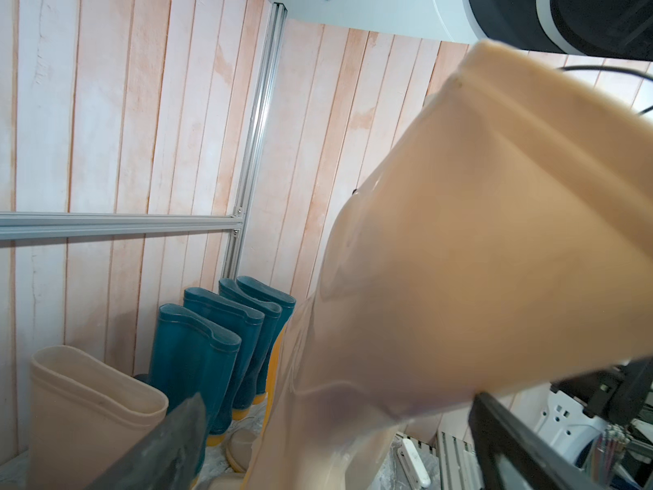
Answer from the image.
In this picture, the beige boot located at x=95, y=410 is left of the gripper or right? left
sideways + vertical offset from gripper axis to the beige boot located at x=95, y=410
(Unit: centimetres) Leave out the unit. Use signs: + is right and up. -24.4, -17.1
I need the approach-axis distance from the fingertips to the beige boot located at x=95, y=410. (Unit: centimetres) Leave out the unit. 11.5
